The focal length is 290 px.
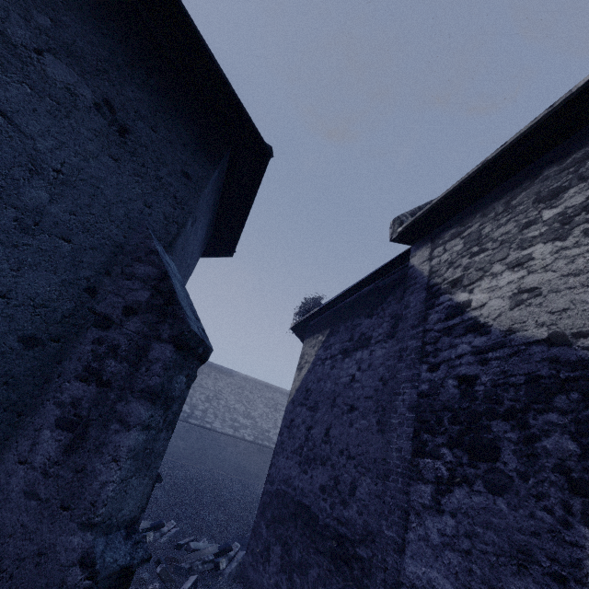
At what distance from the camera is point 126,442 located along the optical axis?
247cm

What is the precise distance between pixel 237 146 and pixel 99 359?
149 inches

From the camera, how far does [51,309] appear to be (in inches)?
110

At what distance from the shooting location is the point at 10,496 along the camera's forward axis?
2.34 meters

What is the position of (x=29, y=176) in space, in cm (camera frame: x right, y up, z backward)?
(-240, 107, -268)

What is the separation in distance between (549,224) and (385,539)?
3.66m

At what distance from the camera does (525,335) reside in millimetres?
2658

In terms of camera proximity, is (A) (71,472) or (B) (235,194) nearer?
(A) (71,472)

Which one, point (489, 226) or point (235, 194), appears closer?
point (489, 226)

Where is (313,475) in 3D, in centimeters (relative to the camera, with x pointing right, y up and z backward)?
(40, -383, -624)

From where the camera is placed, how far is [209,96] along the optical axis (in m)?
4.21

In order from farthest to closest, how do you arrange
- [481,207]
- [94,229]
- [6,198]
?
[481,207]
[94,229]
[6,198]

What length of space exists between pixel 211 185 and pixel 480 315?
4169mm

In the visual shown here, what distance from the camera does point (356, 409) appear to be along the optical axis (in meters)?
5.79

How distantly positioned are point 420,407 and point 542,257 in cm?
201

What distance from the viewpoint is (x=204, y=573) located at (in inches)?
276

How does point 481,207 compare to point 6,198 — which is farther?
point 481,207

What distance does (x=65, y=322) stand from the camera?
2.89 meters

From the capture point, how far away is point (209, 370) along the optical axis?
3197 cm

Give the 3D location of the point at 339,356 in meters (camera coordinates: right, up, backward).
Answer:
(1.12, -1.56, -7.38)

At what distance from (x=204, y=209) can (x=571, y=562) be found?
5535 mm

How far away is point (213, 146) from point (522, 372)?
188 inches

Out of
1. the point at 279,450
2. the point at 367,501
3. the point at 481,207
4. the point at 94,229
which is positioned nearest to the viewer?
the point at 94,229
